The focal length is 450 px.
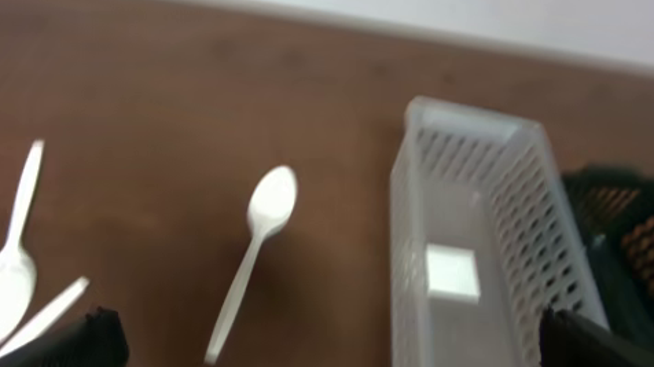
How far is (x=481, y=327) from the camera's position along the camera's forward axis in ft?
1.215

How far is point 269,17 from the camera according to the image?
583 millimetres

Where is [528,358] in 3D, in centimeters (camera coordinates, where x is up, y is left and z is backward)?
(-14.0, -16.2, -35.9)

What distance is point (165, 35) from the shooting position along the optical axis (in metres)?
0.517

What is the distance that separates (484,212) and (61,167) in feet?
1.295

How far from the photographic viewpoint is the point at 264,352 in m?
0.323

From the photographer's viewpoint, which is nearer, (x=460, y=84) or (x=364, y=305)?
(x=364, y=305)

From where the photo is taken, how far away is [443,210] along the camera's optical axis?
1.439ft

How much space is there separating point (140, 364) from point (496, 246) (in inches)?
12.59

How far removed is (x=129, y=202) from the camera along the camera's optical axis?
37.4 centimetres

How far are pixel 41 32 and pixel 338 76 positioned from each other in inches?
13.03

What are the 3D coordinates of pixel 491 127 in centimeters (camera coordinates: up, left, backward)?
(5.1, -14.8, -40.2)

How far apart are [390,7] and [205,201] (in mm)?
380

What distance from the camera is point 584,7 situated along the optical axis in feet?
1.991

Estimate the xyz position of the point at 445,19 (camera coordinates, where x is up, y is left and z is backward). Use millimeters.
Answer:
(227, -165, -614)

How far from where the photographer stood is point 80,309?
0.315 metres

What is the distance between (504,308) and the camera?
0.386m

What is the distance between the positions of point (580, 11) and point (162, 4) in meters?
0.562

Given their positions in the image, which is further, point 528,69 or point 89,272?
point 528,69

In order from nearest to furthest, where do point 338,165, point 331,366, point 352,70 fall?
1. point 331,366
2. point 338,165
3. point 352,70

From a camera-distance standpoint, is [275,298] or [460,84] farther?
[460,84]

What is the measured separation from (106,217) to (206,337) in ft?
0.428

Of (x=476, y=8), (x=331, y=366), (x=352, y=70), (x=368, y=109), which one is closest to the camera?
(x=331, y=366)
